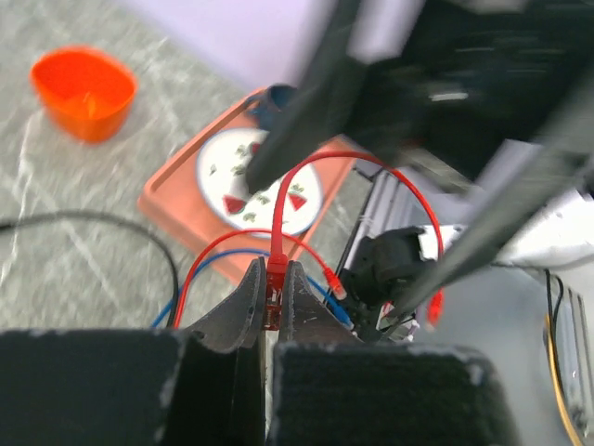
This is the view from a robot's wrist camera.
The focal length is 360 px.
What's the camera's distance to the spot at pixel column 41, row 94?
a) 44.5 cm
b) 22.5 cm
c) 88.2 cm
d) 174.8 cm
a)
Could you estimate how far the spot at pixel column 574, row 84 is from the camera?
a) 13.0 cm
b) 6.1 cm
a)
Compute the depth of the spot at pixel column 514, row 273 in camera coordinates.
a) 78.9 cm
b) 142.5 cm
a)
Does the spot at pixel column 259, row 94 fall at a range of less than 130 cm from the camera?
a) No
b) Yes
b)
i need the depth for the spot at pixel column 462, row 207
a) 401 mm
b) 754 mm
b)
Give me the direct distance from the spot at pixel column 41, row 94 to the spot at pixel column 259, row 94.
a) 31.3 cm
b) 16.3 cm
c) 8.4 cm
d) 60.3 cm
a)
